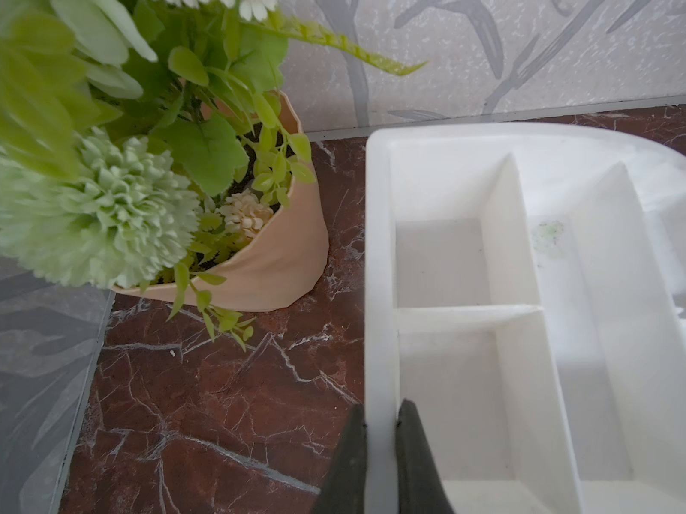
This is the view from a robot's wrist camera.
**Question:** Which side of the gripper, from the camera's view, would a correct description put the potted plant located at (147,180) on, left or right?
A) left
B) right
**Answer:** A)

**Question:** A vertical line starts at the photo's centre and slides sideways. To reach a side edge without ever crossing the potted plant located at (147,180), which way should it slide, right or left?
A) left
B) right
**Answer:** B)

